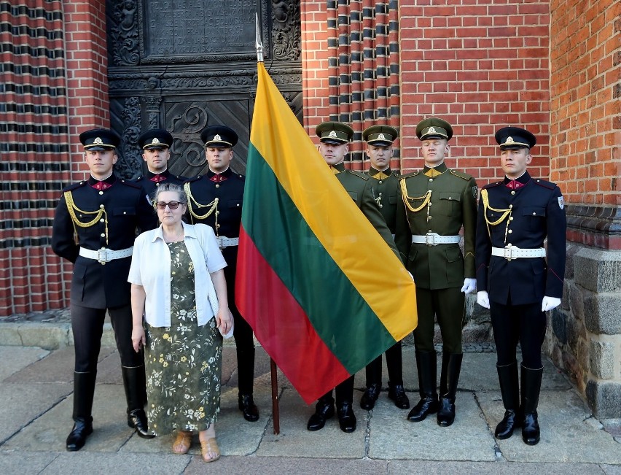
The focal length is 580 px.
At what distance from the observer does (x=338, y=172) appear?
404 cm

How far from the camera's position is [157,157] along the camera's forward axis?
440 centimetres

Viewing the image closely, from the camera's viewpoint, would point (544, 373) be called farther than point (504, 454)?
Yes

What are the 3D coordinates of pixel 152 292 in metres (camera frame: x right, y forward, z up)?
(-0.92, 3.38, -0.32)

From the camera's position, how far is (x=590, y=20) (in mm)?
4336

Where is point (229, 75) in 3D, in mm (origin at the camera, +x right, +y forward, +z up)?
(-896, 6383, 1785)

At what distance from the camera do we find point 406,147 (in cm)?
544

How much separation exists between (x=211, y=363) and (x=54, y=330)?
2909 millimetres

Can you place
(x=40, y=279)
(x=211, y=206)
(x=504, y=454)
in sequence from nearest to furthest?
(x=504, y=454) → (x=211, y=206) → (x=40, y=279)

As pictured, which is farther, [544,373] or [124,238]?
[544,373]

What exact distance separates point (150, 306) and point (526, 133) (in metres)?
2.52

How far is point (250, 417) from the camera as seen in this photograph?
13.0 feet

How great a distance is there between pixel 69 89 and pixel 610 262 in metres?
5.33

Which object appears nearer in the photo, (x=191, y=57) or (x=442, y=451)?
(x=442, y=451)

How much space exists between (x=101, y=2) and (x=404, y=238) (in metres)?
4.41

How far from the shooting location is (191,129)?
6461 mm

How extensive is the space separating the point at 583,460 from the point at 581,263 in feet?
4.62

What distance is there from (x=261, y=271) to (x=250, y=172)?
0.62 meters

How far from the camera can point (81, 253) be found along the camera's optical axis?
12.5 ft

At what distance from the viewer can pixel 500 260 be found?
3.68 meters

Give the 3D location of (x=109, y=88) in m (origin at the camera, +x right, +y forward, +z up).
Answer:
(-2.24, 6.46, 1.66)

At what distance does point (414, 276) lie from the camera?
4.00 metres

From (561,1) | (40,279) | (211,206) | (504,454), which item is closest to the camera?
(504,454)
